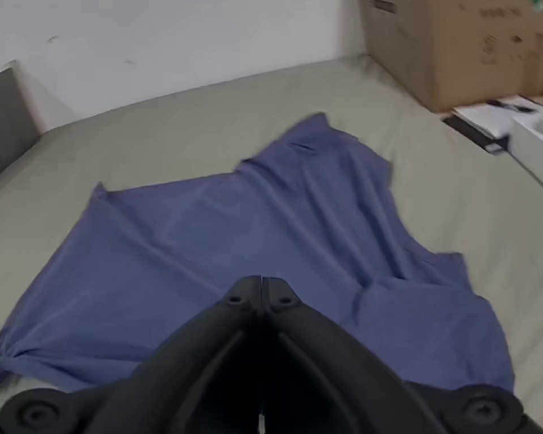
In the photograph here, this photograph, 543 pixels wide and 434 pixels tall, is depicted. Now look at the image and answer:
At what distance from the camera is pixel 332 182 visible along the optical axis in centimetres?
50.3

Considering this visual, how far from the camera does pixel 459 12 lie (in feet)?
1.603

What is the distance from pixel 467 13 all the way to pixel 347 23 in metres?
0.643

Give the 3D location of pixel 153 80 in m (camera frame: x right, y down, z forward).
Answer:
(-0.485, -0.539, 1.170)

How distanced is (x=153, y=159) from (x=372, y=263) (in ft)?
1.872

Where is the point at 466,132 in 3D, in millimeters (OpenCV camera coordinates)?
(383, -147, 544)

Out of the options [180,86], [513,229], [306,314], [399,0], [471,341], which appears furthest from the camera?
[180,86]

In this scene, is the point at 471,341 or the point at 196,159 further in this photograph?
the point at 196,159

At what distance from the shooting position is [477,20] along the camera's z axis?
0.493m

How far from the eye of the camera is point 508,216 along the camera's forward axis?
37.7 centimetres

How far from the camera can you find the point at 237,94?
3.231 feet

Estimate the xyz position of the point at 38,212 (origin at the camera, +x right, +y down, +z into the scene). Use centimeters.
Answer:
(-55.4, 1.7, 65.1)

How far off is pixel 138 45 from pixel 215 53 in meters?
0.320

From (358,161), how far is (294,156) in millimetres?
118

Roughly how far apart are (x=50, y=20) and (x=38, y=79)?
0.962 feet

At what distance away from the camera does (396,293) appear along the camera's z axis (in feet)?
1.102

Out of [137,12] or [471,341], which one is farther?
[137,12]

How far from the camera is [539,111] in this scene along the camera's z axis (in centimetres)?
51.9

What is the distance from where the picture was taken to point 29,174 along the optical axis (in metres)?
0.868

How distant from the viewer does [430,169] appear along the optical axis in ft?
1.627

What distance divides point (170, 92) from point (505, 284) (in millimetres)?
1271

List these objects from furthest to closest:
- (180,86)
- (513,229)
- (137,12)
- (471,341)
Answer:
(180,86) > (137,12) > (513,229) > (471,341)

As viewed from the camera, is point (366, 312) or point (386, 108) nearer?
point (366, 312)
